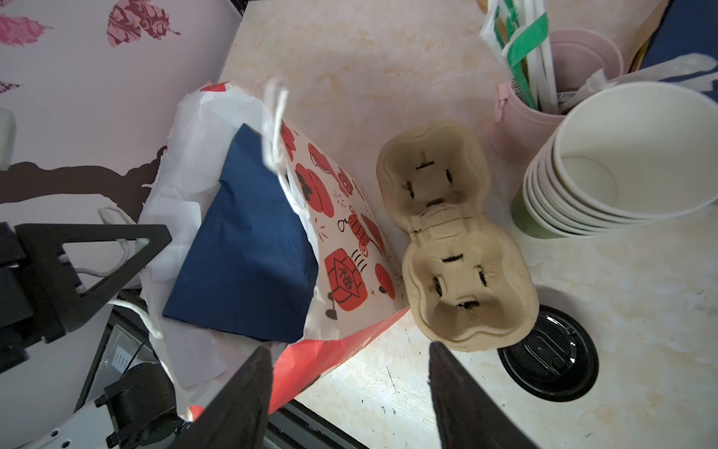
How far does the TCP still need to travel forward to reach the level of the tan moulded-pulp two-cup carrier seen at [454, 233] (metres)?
It's 0.151 m.

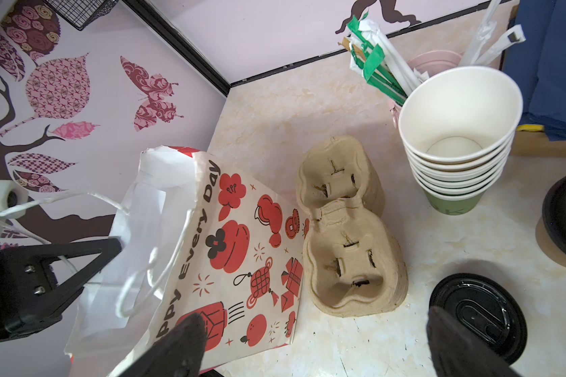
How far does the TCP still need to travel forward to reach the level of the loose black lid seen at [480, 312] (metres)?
It's 0.122 m.

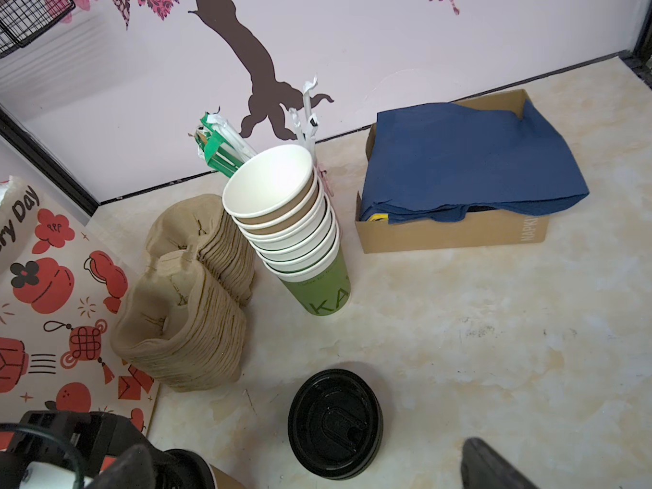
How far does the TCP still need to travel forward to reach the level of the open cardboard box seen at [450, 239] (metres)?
It's 0.305 m.

